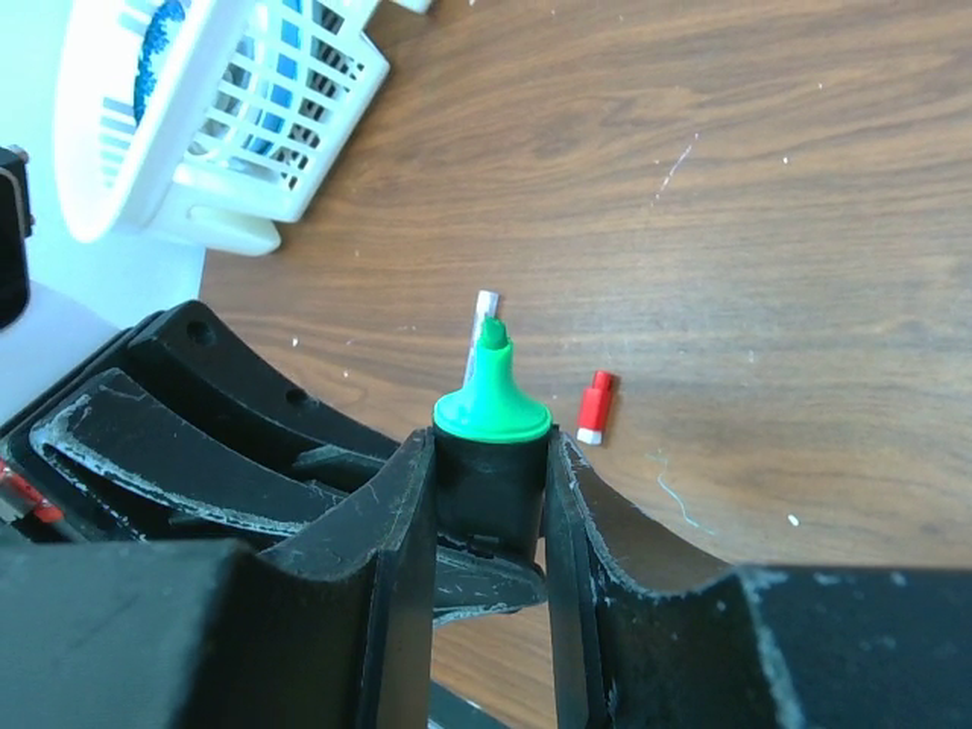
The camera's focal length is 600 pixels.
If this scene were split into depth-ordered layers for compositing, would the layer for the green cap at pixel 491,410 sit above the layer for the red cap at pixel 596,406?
yes
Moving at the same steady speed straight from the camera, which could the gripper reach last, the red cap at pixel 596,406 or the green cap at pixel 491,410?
the red cap
